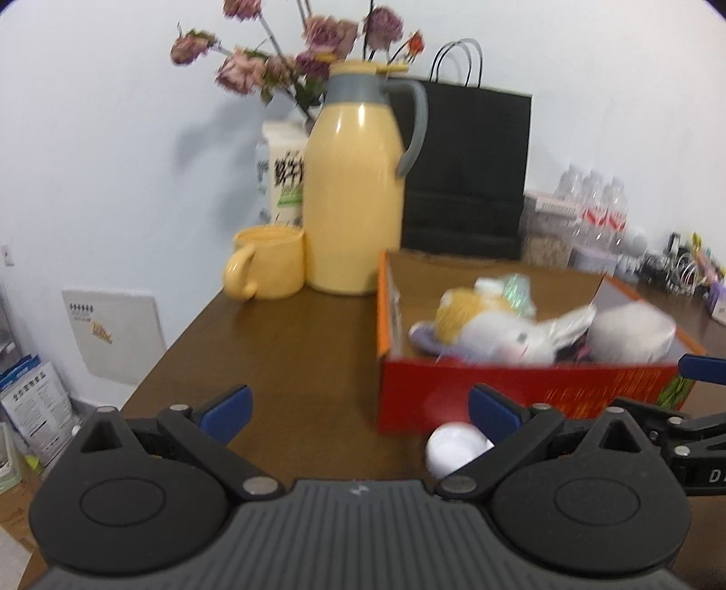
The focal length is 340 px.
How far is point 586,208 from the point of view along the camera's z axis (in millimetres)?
583

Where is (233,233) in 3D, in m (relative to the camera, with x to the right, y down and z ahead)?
(-0.279, -0.152, 0.696)

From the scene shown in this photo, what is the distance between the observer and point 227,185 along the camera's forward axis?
653 millimetres

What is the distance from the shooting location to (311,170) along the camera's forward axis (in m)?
0.406

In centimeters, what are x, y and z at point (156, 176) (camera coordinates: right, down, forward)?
(-47.2, -29.3, 64.2)

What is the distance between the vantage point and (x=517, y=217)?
1.759 feet

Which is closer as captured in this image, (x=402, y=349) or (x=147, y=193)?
(x=402, y=349)

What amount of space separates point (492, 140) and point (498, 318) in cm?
37.9

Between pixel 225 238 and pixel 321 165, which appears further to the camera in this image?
pixel 225 238

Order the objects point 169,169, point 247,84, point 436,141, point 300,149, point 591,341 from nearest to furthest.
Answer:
point 591,341
point 247,84
point 300,149
point 436,141
point 169,169

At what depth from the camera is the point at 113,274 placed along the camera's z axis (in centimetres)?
75.3

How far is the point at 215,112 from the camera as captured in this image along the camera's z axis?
58.4 cm

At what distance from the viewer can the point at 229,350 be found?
1.064 feet

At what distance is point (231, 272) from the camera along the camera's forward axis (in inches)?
14.55

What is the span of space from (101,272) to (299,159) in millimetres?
715

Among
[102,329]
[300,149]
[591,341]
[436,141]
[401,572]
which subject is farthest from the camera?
[102,329]

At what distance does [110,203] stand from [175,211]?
0.223 meters

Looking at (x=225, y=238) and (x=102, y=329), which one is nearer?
(x=225, y=238)

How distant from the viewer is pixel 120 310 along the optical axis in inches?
31.10

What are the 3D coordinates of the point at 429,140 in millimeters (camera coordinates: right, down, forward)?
(114, -268, 508)

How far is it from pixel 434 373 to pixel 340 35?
0.440m

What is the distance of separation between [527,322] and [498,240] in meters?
0.338

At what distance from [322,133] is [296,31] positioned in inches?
14.24
